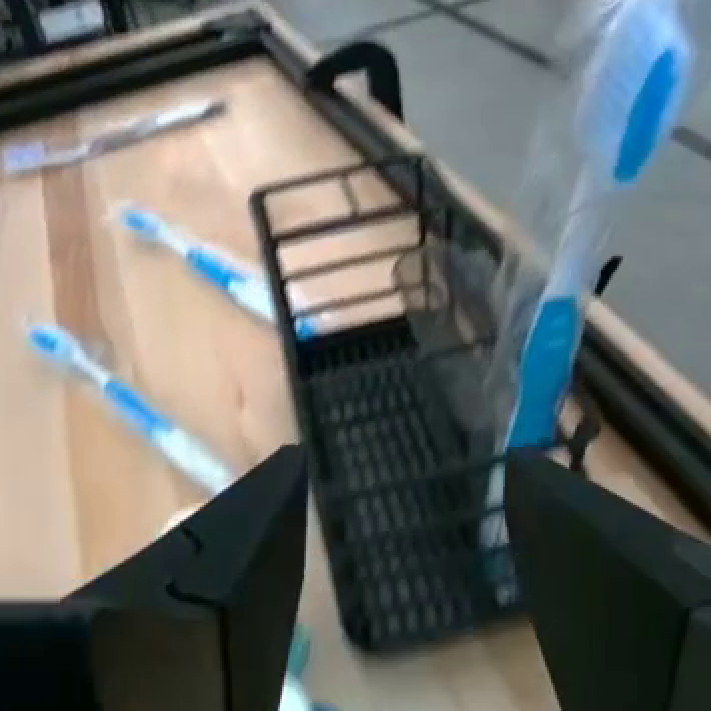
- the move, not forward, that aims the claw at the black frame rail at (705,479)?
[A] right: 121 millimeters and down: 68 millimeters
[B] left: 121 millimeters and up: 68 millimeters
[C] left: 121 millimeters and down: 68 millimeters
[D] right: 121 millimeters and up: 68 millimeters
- [A] right: 121 millimeters and down: 68 millimeters
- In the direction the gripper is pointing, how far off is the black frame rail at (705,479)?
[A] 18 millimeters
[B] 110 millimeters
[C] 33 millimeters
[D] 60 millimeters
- [B] 110 millimeters
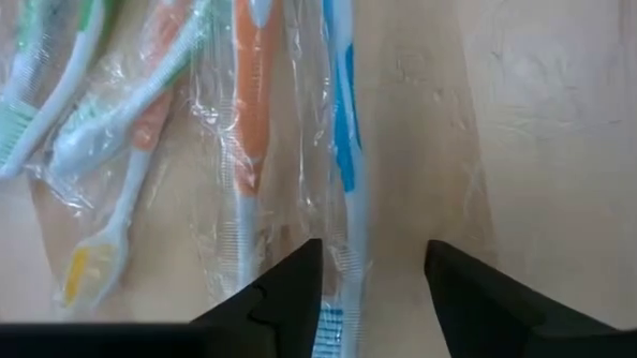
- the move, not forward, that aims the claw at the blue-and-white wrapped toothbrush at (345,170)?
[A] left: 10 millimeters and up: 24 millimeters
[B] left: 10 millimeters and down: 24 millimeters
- [A] left: 10 millimeters and up: 24 millimeters
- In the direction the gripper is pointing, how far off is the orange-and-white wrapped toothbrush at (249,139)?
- 12 millimeters
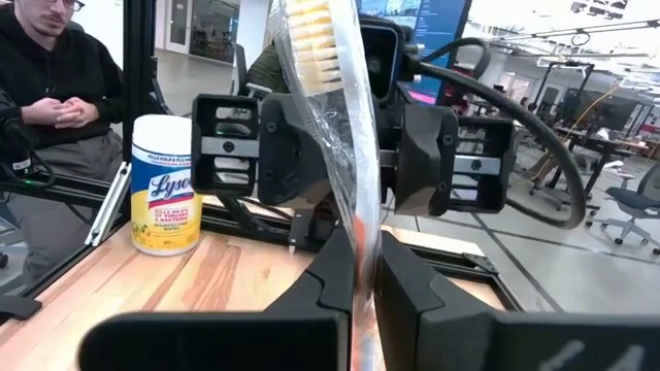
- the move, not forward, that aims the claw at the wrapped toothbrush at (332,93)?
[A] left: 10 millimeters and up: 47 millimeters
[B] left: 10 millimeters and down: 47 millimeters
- [A] left: 10 millimeters and up: 47 millimeters
